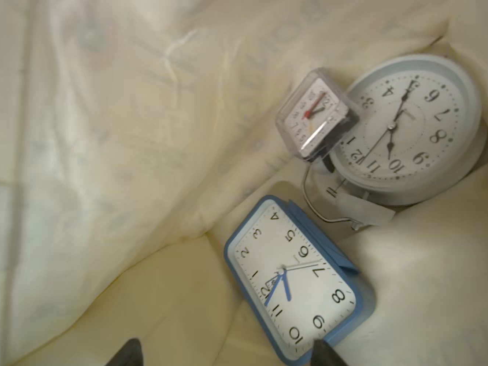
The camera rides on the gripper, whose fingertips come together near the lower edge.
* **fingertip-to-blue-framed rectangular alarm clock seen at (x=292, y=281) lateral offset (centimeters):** right by 6
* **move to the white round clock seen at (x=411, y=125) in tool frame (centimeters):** right by 15, up by 6, forward by 15
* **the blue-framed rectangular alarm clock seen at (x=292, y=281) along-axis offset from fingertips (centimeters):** 13
